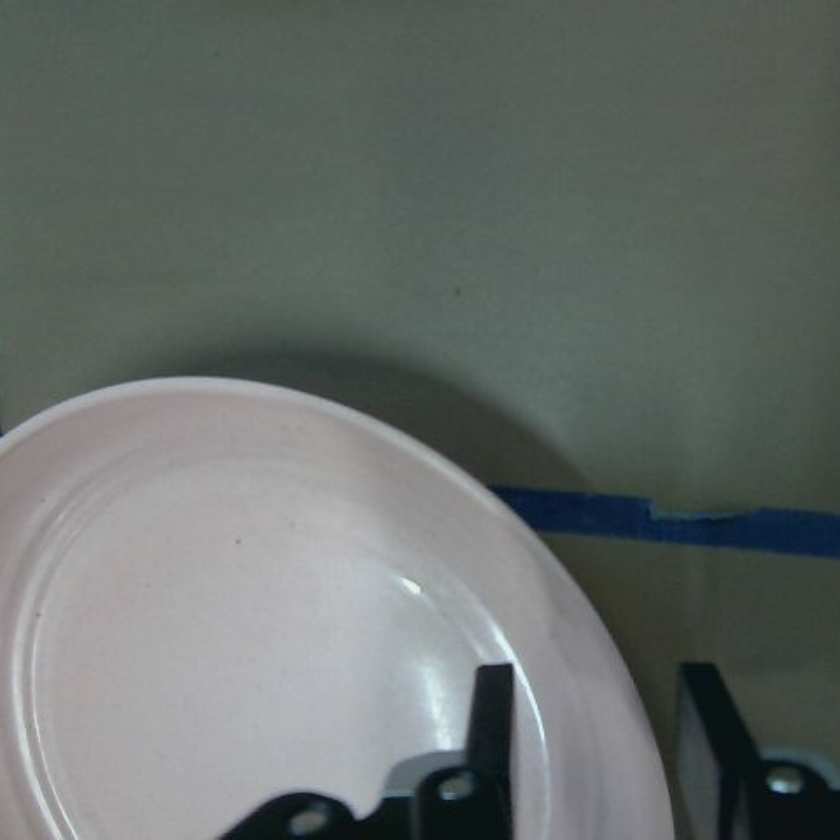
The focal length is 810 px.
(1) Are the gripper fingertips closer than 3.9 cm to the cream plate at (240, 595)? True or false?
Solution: false
